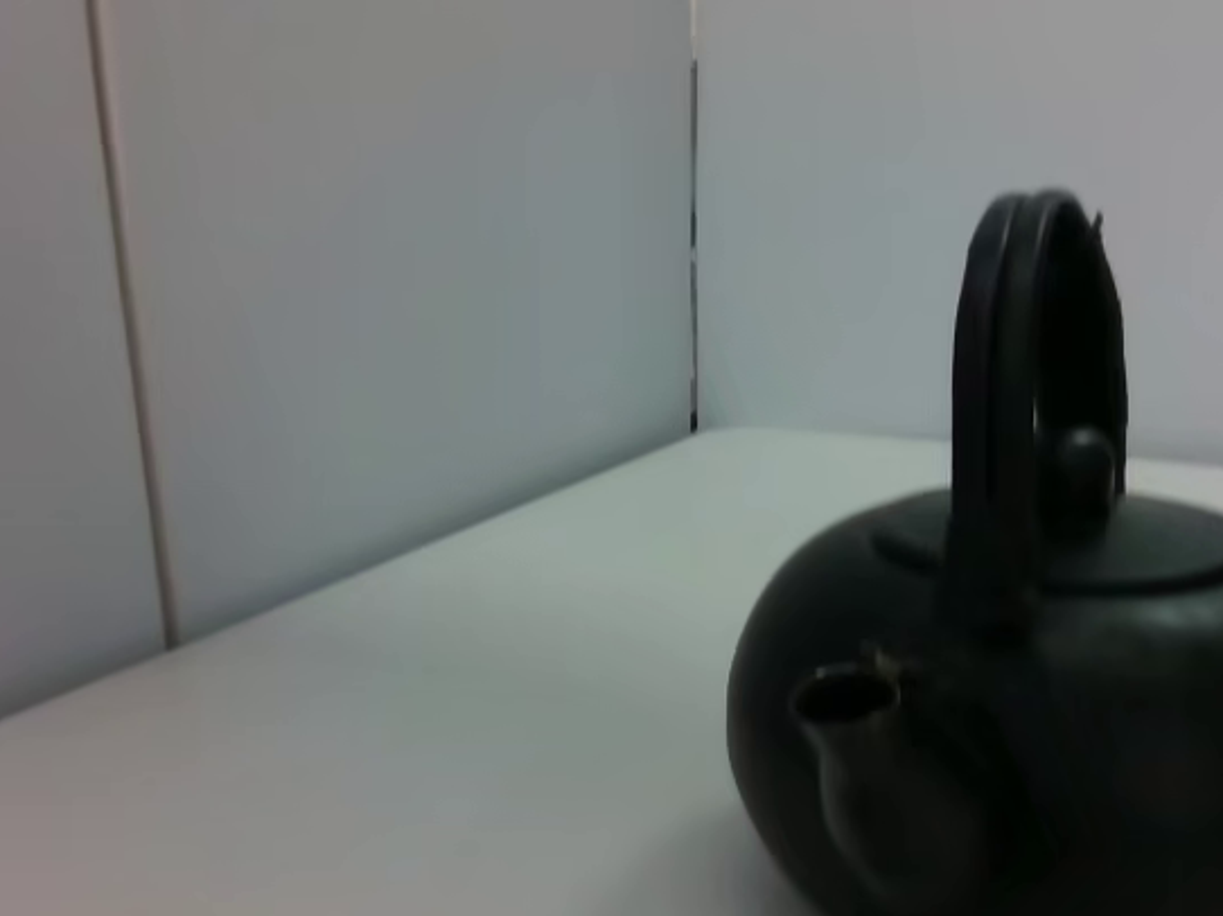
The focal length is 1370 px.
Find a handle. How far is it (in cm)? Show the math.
Position in the image: (1045, 247)
Edge pixels: (1025, 631), (1052, 192)
Size in pixels = √((1052 - 1025)² + (631 - 192)²) = 440 px
True size ≈ 8.5 cm
Depth = focal length × true size / size in pixels = 1370 × 8.5 / 440 = 26.5 cm
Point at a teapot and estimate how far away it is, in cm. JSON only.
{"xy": [1005, 720], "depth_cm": 24.0}
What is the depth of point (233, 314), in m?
0.50
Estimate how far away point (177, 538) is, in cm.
49.0
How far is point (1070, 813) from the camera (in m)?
0.24
